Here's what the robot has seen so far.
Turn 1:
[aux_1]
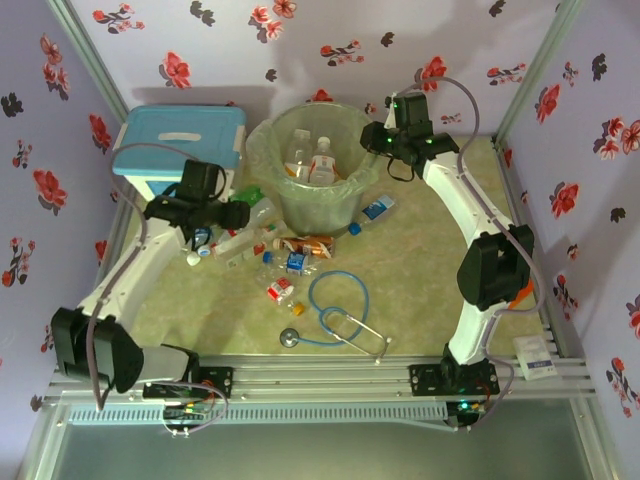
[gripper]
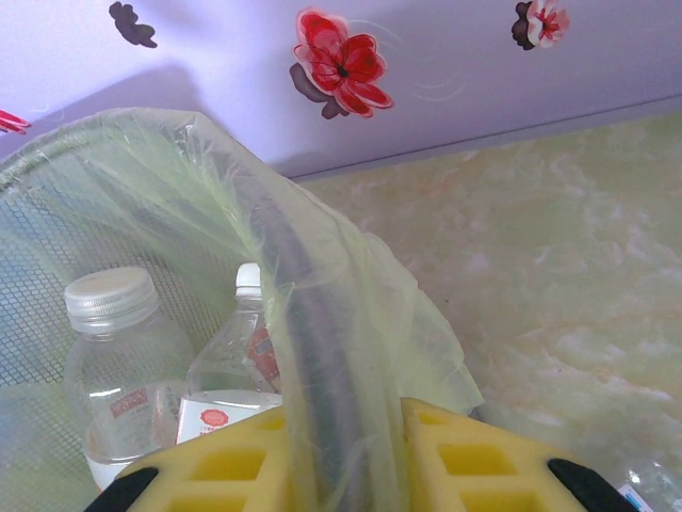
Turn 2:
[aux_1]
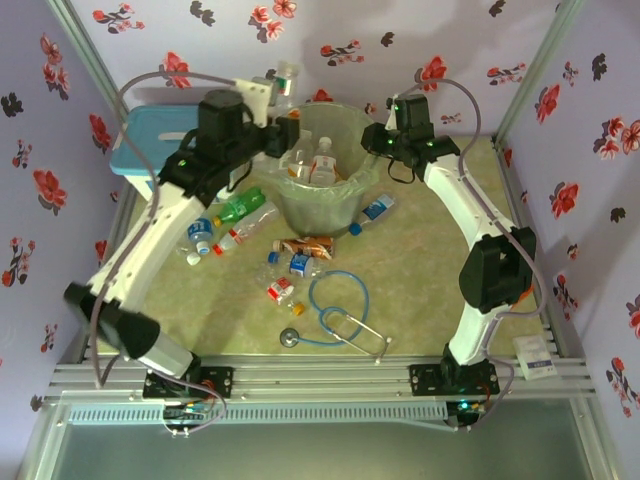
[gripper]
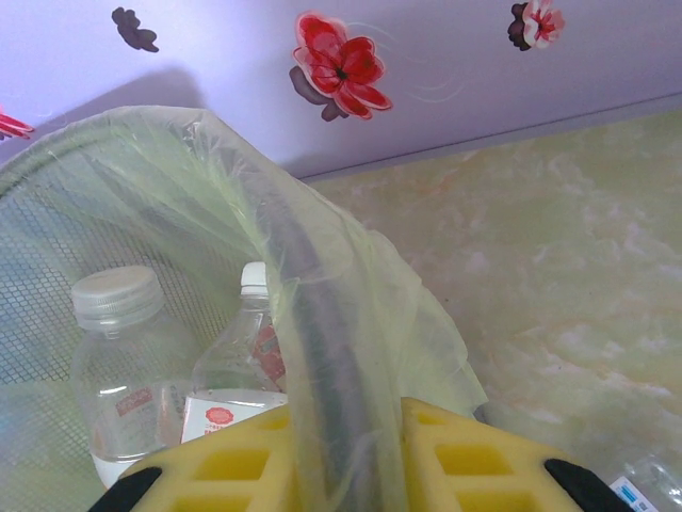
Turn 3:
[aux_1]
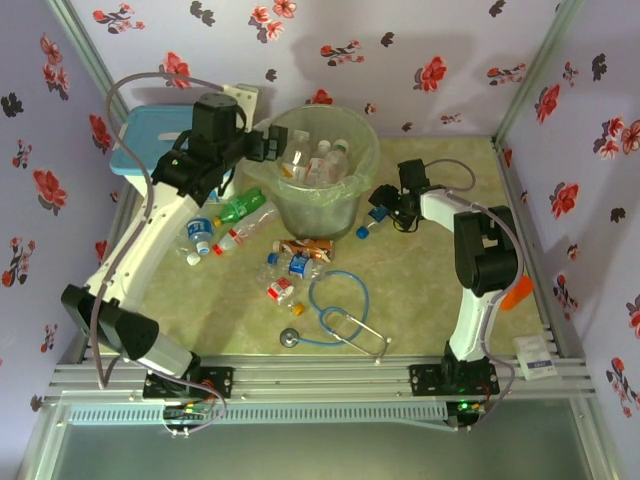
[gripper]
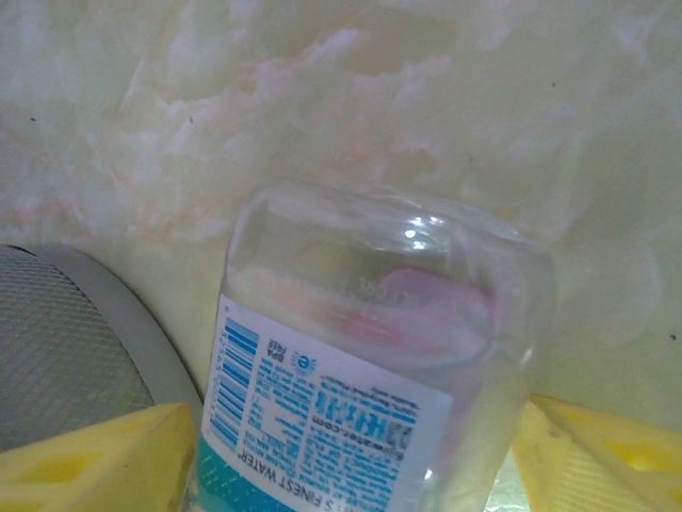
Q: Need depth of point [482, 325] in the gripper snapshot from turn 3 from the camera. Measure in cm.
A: 8.9 cm
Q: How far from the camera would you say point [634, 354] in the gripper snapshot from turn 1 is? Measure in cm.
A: 28.0 cm
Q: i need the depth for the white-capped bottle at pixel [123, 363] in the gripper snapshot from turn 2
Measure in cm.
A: 20.6 cm
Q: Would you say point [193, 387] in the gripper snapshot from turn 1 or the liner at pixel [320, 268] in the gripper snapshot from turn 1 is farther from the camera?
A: point [193, 387] in the gripper snapshot from turn 1
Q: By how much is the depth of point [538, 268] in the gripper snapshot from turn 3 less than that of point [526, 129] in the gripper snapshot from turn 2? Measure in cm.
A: 29.1 cm
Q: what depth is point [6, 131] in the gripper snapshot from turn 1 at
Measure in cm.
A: 49.9 cm
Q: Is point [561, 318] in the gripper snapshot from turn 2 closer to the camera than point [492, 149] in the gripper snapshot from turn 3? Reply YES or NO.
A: NO
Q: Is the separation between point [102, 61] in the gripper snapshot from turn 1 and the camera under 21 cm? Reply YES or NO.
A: NO
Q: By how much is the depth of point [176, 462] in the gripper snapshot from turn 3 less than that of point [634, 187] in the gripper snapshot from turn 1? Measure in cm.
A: 23.5 cm
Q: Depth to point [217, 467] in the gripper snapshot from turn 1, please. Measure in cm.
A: 7.1 cm
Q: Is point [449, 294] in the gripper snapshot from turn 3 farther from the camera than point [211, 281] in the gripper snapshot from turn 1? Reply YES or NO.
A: NO
